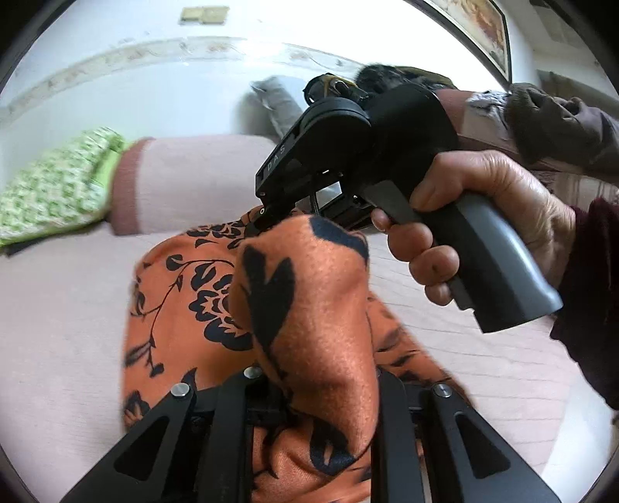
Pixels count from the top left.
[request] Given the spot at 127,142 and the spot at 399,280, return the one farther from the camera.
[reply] the spot at 127,142
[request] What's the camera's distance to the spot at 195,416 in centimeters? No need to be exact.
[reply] 6 centimeters
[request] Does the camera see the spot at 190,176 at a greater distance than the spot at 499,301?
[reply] yes
